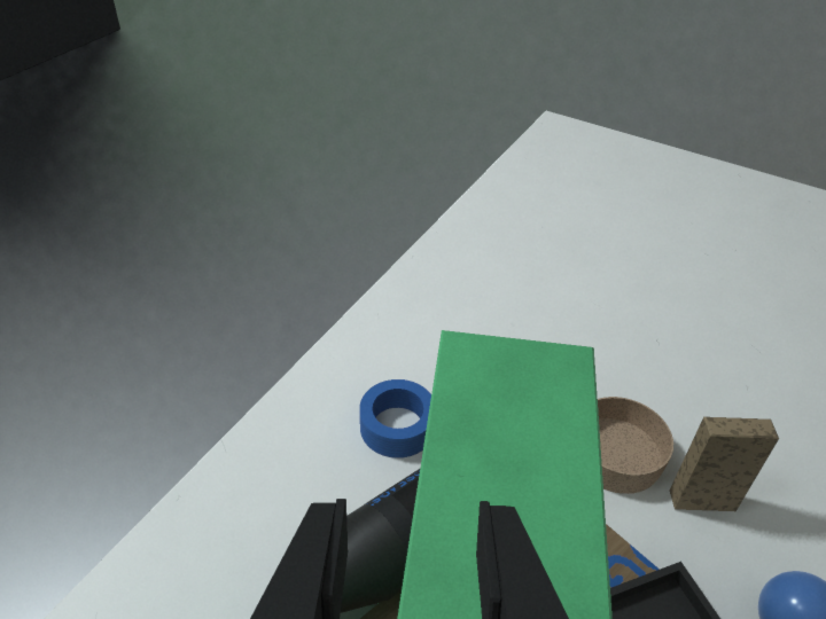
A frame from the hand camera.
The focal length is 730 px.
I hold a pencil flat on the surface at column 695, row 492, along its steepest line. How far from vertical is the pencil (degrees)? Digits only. 0
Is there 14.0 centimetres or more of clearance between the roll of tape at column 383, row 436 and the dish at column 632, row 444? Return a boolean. false
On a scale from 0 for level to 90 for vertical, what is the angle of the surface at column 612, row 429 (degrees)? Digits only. 0
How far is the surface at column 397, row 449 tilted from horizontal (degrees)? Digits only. 90
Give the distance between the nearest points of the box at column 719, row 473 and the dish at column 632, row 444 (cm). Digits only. 0.8
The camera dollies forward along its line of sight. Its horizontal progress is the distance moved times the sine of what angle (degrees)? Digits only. 47
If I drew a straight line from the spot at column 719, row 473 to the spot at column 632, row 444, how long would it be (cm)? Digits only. 6.5
